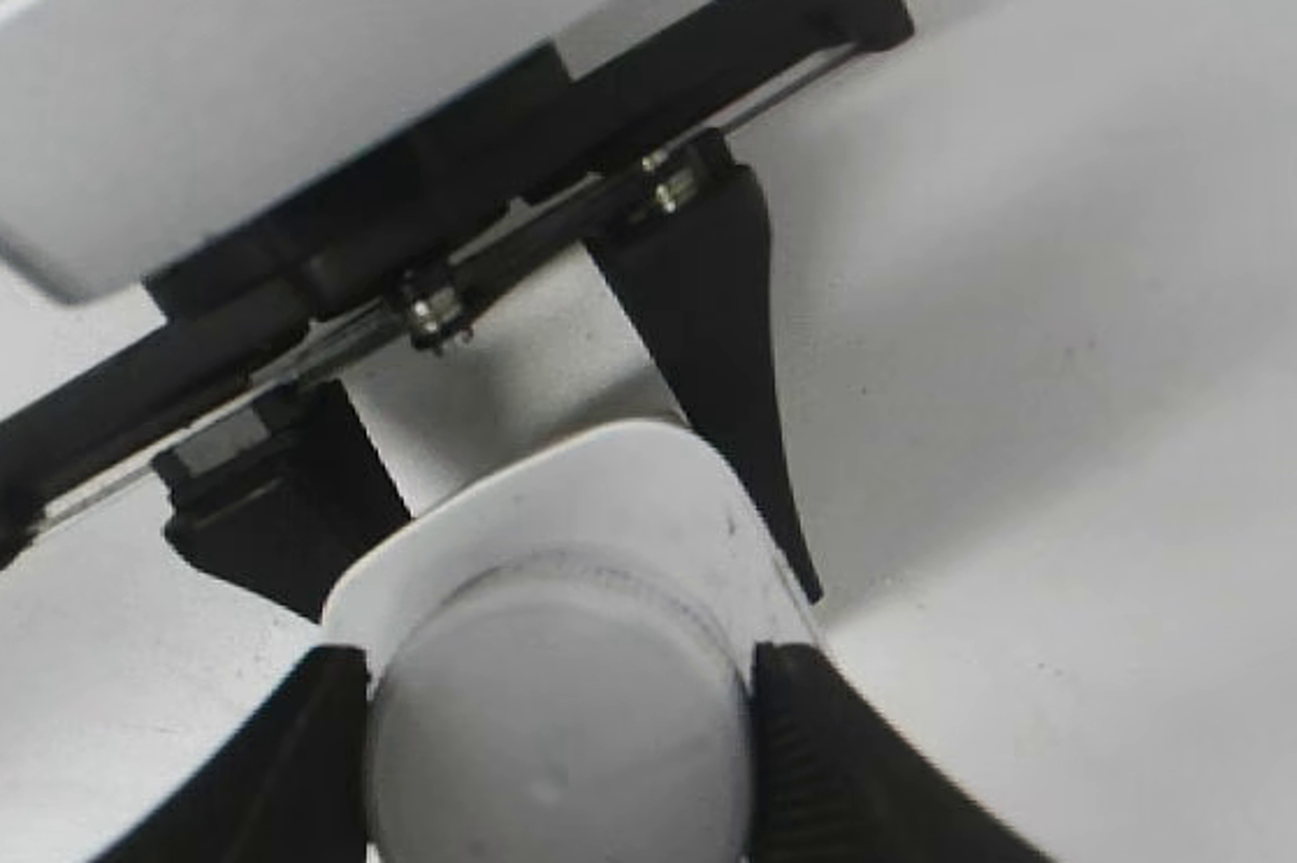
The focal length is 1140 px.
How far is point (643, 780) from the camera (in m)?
0.10
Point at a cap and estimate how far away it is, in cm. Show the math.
Pixel: (555, 799)
Edge pixels: (367, 765), (750, 765)
Size in pixels = 750 - 367 = 383 px
Physical size ~ 3.5 cm
Depth = focal length * physical size / size in pixels = 1140 * 3.5 / 383 = 10.4 cm
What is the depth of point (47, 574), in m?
0.24
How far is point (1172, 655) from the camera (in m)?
0.21
